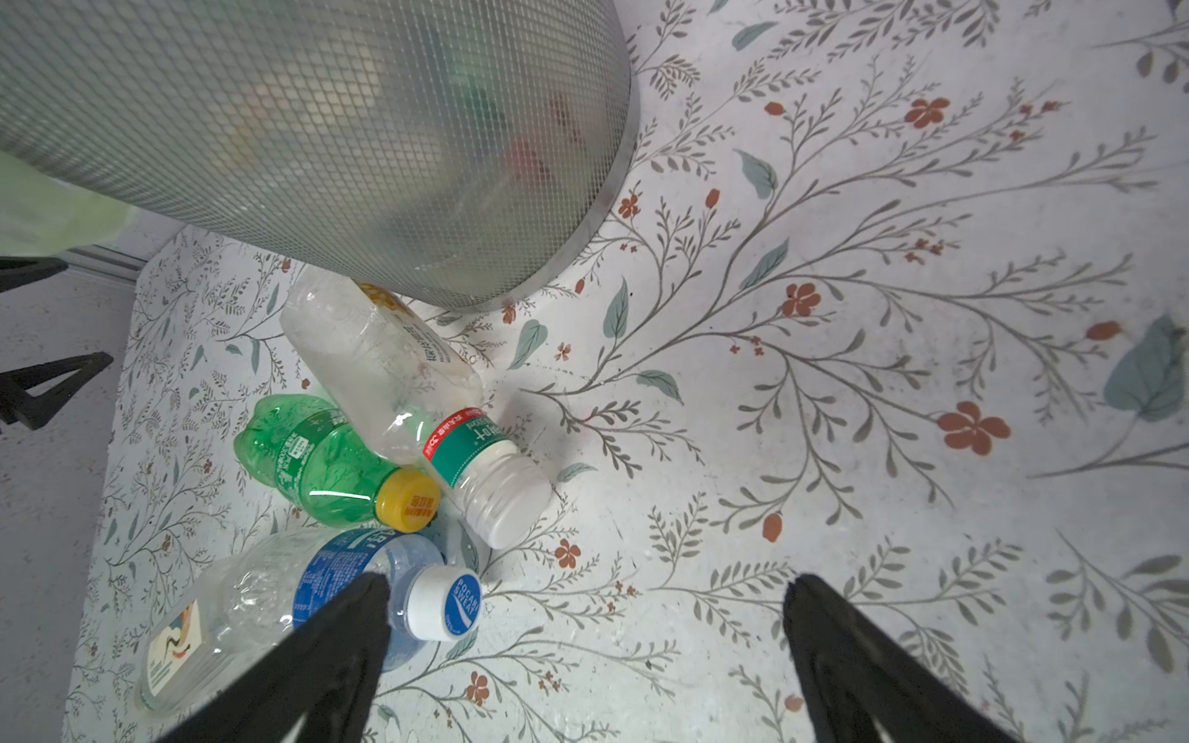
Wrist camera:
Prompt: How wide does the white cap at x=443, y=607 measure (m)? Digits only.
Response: 0.035

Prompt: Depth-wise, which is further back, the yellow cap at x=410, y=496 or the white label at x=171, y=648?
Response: white label

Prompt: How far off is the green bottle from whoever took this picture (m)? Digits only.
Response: 0.245

